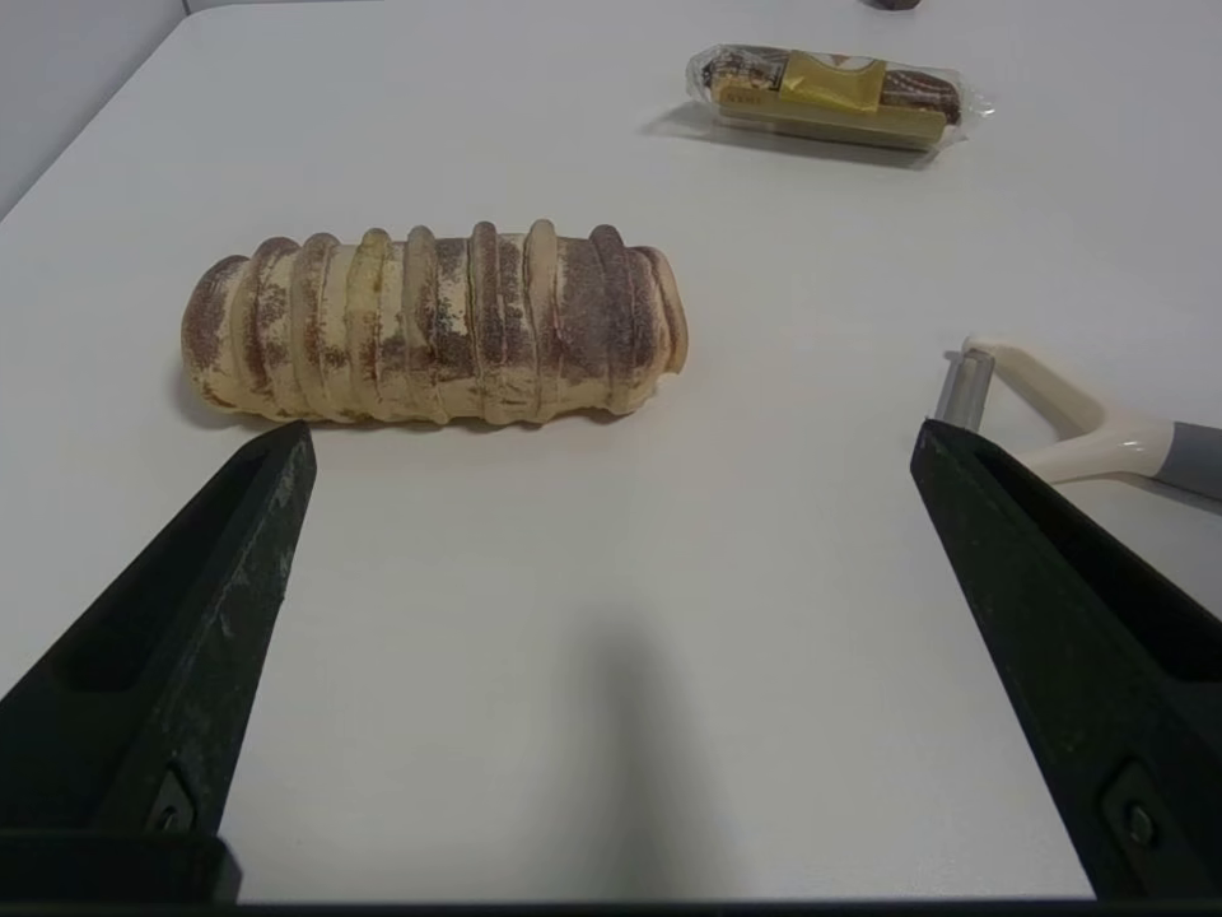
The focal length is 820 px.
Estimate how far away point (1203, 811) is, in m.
0.068
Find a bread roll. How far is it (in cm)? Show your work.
Position in the image: (434, 325)
Endpoints: (180, 338), (687, 316)
Apparent span = sqrt((687 - 180)^2 + (338 - 316)^2) = 507 px
Physical span: about 17.2 cm
Depth = focal length * physical span / apparent span = 820 * 17.2 / 507 = 27.8 cm
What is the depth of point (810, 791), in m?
0.212
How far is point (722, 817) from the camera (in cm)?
20.9
